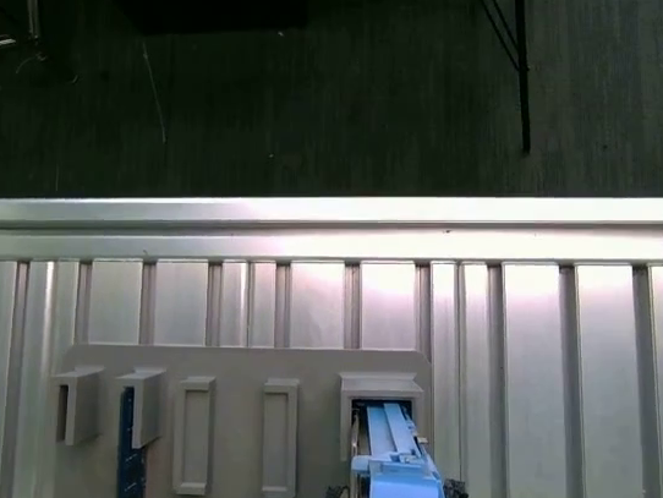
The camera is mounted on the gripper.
Query: Compute the depth of the holder near <233, 378> in camera coordinates. [metres]
Result: 0.248 m, roughly.
Query: Give me the depth of point <601, 159>. [metres]
Result: Looks like 1.029 m.
Query: what is distance between the holder near <233, 378> and point <404, 167>
[metres]
Result: Just about 0.837 m.
